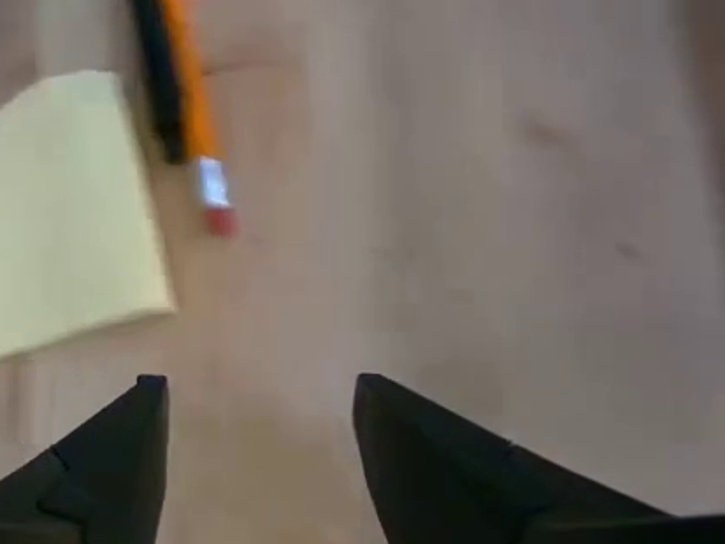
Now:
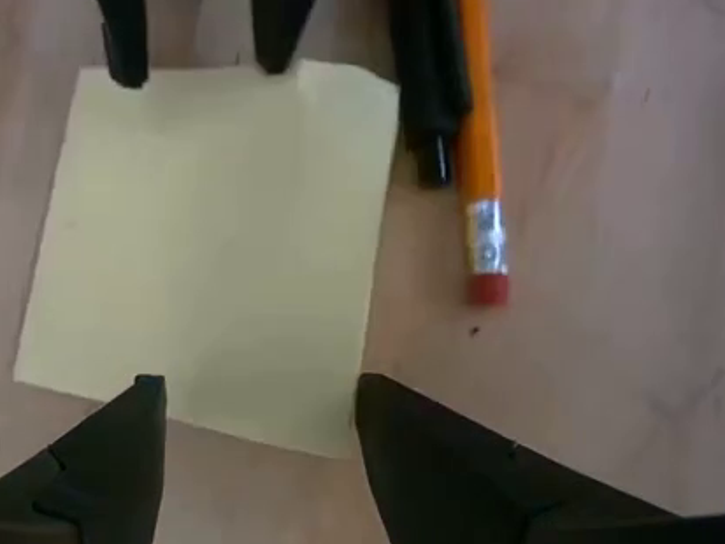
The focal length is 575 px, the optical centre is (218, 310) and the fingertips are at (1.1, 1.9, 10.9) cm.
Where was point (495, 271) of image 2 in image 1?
[223, 206]
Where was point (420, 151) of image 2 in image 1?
[166, 139]
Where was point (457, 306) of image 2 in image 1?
[206, 237]
